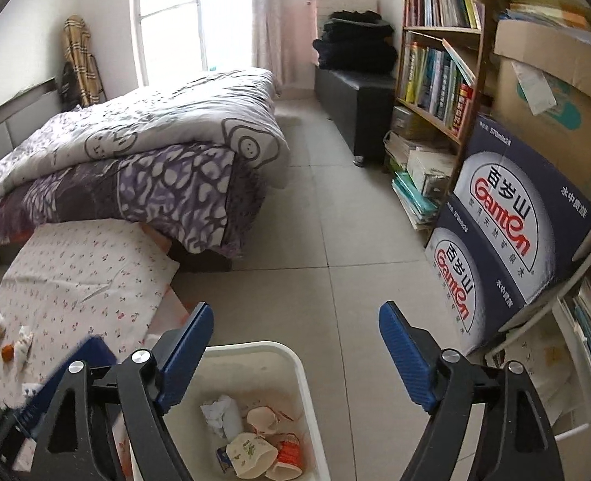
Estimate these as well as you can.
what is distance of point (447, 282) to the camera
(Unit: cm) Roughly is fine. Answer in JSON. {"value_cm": 59}
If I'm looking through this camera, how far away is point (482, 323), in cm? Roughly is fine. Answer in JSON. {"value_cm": 43}
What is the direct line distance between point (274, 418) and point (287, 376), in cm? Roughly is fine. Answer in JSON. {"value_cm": 15}
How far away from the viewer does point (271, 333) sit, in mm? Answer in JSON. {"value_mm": 562}
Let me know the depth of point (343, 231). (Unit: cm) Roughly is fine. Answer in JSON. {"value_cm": 81}
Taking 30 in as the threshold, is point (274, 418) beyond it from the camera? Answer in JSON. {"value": false}
